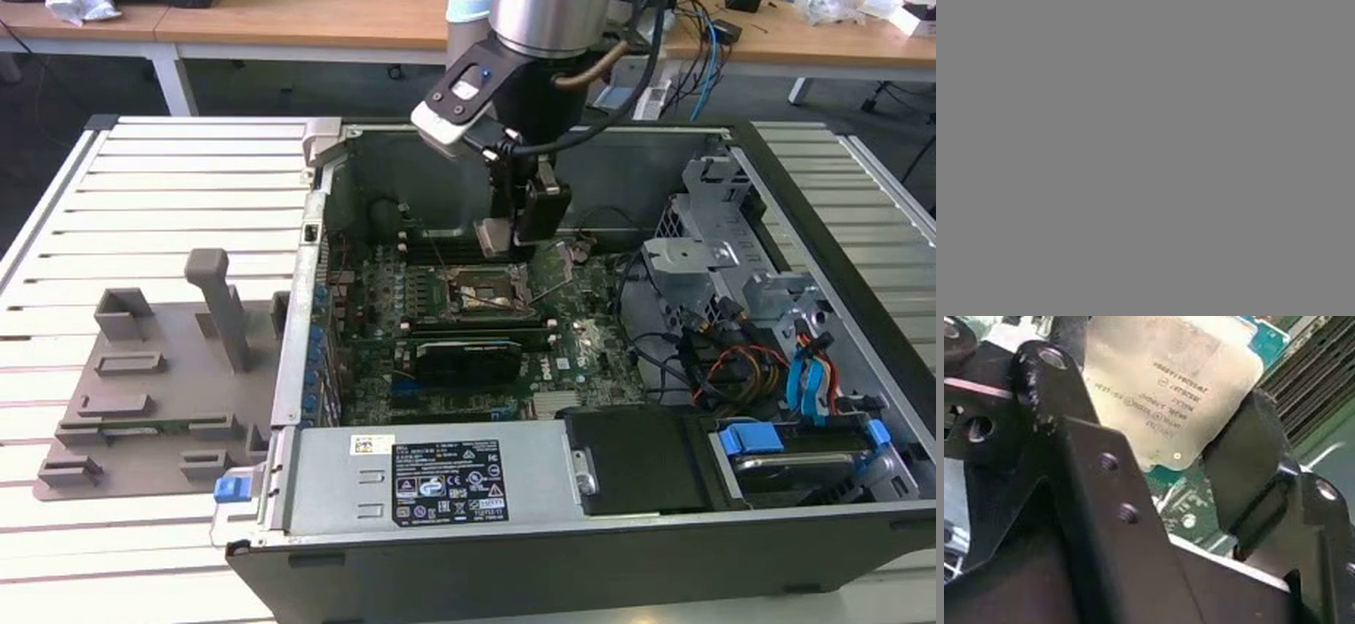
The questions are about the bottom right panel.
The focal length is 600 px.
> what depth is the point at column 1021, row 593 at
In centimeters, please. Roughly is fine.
7 cm.
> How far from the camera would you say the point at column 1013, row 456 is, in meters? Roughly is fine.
0.11 m.
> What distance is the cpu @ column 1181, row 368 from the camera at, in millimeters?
139 mm.
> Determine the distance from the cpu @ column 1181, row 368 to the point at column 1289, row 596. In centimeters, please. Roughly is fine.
6 cm.
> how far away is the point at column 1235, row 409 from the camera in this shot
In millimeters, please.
146 mm.
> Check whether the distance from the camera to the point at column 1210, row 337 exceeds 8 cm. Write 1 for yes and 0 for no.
1
